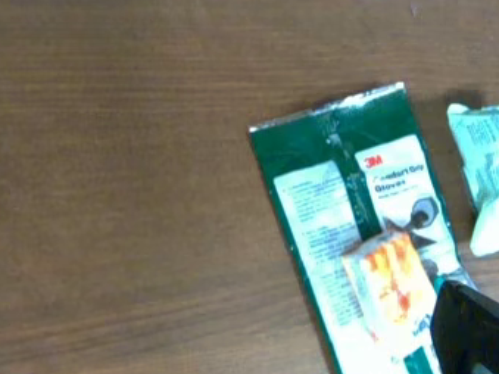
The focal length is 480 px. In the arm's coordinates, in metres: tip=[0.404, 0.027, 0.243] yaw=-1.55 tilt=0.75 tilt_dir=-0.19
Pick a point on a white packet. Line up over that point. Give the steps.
White packet: at (495, 130)
Spot straight below the gripper: (128, 286)
Offset right in the picture ~ 0.285 m
Offset up in the picture ~ 0.123 m
Picture right, in the arm's axes = (cos(yaw), sin(yaw)) = (cos(-1.55), sin(-1.55)) = (0.021, -1.000)
Picture up, in the arm's axes = (-sin(yaw), cos(yaw)) = (1.000, 0.021)
Move = offset right * picture right + offset up * picture up = 0.285 * (0.021, -1.000) + 0.123 * (1.000, 0.021) = (0.129, -0.282) m
Target = tip + move = (0.404, 0.027) + (0.129, -0.282) = (0.533, -0.255) m
Distance to move = sqrt(0.129**2 + (-0.282)**2) = 0.310 m
Already lined up (within 0.02 m)? 0.310 >= 0.02, so no
